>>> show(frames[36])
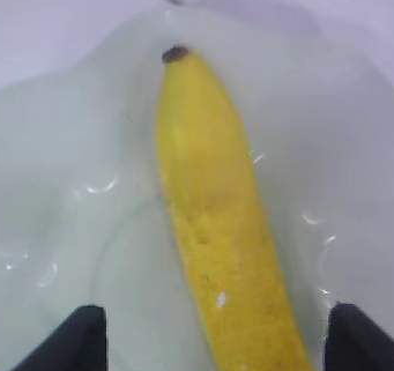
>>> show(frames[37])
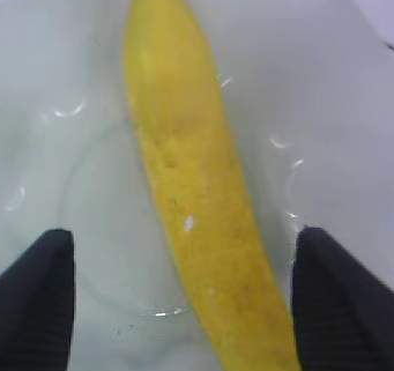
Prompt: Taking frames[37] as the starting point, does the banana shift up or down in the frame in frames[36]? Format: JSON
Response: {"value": "down"}

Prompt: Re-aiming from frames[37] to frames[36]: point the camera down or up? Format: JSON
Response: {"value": "up"}

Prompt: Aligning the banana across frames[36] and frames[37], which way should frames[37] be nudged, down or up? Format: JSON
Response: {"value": "down"}

